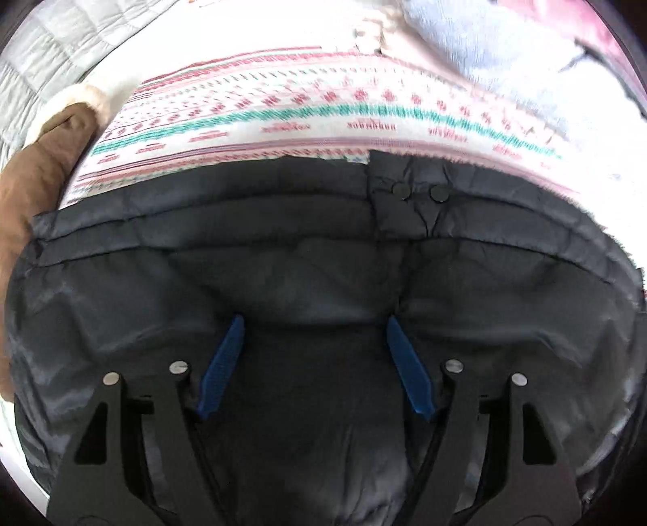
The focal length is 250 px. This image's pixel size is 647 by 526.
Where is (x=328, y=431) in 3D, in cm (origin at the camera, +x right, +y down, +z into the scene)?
(0.5, 7.4, 8.8)

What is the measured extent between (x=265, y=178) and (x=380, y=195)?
6.3 cm

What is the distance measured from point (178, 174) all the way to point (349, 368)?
0.14 m

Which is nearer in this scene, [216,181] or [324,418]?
[324,418]

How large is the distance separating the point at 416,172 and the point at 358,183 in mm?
35

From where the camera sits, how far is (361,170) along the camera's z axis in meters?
0.14

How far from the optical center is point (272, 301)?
110 mm

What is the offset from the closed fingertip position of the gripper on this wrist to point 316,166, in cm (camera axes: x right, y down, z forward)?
(0.0, -8.6, 0.3)

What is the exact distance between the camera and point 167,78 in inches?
8.66

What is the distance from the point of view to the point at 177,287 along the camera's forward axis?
0.11 metres

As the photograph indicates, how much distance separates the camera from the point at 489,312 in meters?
0.10

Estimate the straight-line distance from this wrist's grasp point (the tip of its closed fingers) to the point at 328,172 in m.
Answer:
0.08

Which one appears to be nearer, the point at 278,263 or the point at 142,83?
the point at 278,263

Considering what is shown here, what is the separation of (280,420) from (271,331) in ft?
0.14

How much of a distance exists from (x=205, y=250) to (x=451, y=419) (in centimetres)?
12.7

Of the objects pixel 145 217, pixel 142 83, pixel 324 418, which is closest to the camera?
pixel 324 418

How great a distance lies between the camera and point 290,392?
0.10 meters

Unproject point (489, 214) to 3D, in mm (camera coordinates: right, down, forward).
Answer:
(101, -26, 119)

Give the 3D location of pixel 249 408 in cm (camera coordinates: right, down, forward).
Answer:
(-3.0, 6.6, 9.2)

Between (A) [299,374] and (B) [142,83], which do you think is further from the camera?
(B) [142,83]

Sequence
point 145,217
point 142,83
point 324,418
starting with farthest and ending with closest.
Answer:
point 142,83, point 145,217, point 324,418

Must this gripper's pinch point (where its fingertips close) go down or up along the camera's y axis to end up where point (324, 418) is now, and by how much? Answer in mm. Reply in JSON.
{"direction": "down", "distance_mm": 34}

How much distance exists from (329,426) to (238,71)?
0.31 metres

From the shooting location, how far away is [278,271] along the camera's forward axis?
0.373ft

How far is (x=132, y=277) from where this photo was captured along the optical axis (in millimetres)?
112

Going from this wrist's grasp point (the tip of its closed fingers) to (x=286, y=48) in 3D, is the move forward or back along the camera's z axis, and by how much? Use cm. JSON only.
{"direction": "forward", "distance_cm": 8.2}

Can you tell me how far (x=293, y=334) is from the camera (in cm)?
11.3
